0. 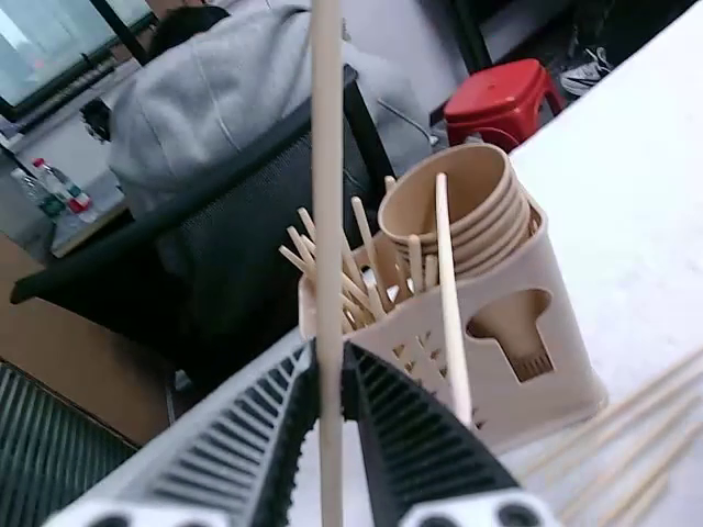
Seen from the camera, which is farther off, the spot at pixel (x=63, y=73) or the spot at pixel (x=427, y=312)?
the spot at pixel (x=63, y=73)

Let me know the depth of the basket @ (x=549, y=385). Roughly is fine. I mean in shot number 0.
0.30 meters

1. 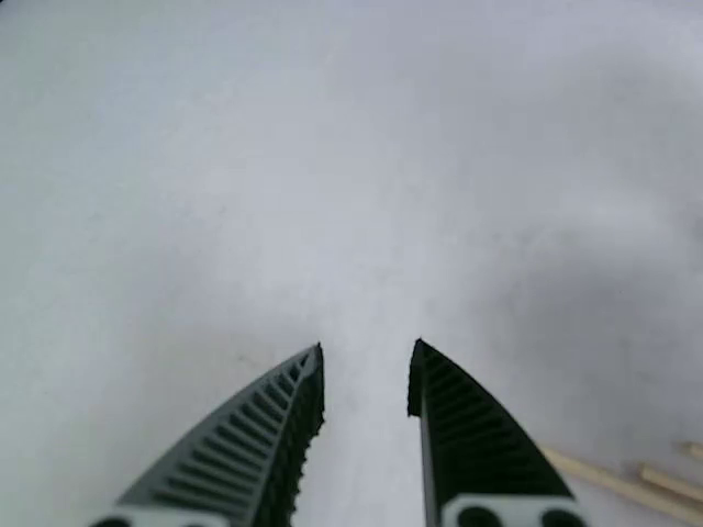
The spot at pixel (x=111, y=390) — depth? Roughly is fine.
0.20 meters

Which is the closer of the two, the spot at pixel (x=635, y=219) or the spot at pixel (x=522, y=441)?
the spot at pixel (x=522, y=441)

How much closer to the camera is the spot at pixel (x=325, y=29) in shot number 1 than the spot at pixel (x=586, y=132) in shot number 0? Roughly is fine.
0.22 meters

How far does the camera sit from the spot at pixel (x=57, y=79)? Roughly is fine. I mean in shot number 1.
0.28 meters

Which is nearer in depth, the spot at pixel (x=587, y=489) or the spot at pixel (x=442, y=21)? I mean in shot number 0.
the spot at pixel (x=587, y=489)

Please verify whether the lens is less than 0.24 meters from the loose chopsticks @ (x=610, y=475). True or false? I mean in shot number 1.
true

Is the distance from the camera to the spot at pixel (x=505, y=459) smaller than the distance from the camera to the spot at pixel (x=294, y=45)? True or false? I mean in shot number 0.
true

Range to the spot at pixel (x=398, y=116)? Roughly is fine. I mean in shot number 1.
0.25 meters

